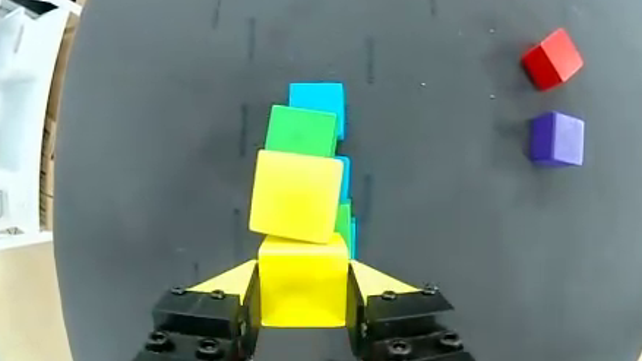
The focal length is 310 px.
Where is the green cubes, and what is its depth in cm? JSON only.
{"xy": [303, 132], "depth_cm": 13.9}
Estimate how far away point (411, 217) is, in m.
0.183
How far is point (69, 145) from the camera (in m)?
0.235
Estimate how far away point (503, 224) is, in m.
0.171
